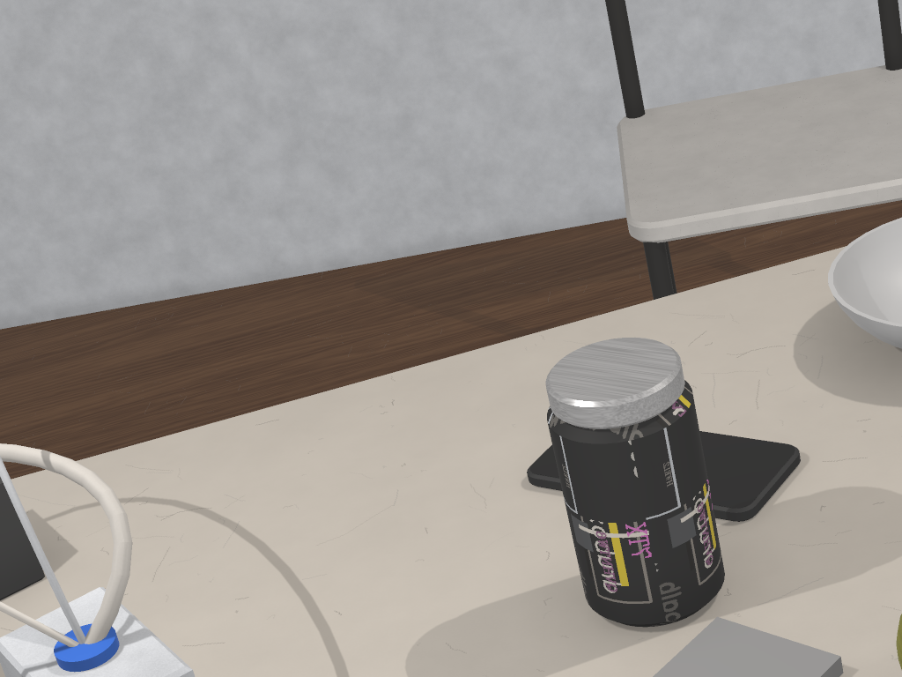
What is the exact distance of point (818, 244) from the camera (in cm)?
349.3

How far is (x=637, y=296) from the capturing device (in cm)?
346.2

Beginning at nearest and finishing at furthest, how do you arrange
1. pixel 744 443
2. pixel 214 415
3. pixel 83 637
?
pixel 83 637 → pixel 744 443 → pixel 214 415

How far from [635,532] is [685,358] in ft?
0.94

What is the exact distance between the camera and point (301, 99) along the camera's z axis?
368.1 cm

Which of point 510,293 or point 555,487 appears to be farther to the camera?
point 510,293

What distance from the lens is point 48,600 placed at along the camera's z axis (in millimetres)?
1124

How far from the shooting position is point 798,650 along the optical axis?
3.037 ft

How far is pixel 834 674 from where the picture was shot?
91.4cm

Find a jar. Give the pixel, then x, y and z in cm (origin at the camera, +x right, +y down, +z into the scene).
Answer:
(634,481), at (8.6, 6.7, 93.8)

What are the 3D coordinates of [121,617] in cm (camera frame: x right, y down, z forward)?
(-13.8, 11.6, 83.8)

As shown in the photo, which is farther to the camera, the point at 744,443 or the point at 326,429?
the point at 326,429

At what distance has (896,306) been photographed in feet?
3.96

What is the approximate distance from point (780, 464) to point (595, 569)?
5.98 inches

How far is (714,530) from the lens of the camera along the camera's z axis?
98.0 cm

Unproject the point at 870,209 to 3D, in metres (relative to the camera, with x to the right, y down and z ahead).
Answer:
(0.748, -0.230, 3.575)

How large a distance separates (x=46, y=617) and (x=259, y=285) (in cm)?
301.0

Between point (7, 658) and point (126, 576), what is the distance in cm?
6.5
